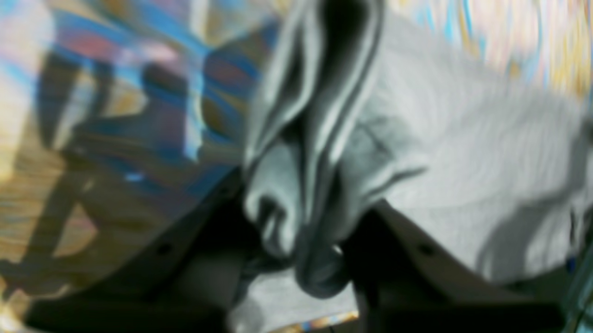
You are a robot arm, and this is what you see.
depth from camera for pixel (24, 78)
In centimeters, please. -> Roughly 7.7 cm.
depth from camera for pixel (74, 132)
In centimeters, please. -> Roughly 8.7 cm.
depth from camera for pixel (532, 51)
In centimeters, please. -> Roughly 17.6 cm.
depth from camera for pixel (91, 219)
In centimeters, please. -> Roughly 9.9 cm.
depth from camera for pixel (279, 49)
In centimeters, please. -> Roughly 9.8 cm.
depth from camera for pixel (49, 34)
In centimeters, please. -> Roughly 7.6 cm.
